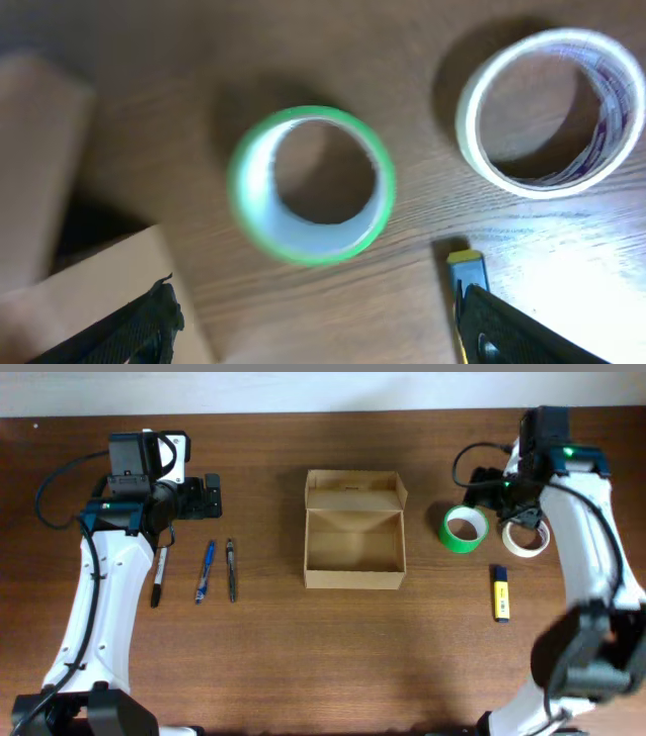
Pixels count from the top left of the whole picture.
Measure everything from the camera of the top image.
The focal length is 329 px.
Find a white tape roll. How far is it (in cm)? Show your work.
Position in the image: (604, 101)
Edge pixels: (516, 43), (588, 185)
Size in the image = sqrt((588 - 516)^2 + (185 - 43)^2) = 159 px
True size: about 9.4 cm
Depth = focal length * true size / size in the image = 329 * 9.4 / 159 = 19.5 cm
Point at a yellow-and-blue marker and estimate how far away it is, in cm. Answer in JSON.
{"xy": [466, 275], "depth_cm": 21.9}
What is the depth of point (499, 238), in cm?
22.7
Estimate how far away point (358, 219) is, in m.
0.232
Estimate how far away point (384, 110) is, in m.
0.221
